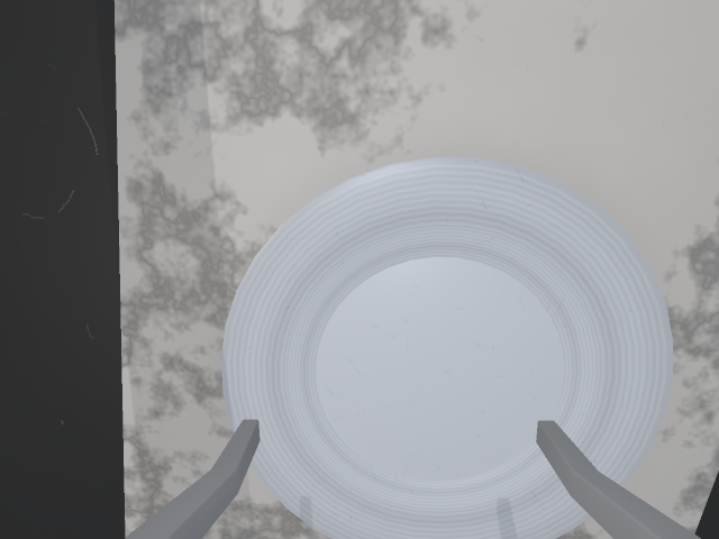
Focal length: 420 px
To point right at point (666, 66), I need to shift 139 mm to the right and 150 mm up.
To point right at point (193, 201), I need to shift 112 mm to the left and 81 mm up.
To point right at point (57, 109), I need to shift 185 mm to the left and 132 mm up.
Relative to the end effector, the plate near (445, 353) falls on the right.
